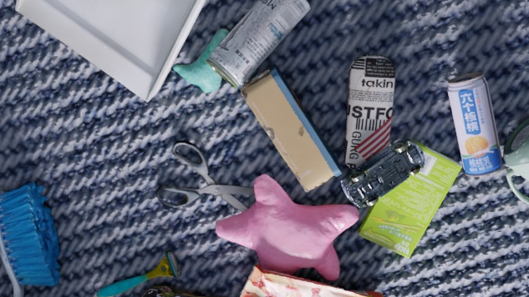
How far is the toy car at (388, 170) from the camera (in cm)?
105.3
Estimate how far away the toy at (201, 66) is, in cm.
104.2
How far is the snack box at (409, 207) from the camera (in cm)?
109.9
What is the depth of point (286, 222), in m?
1.063
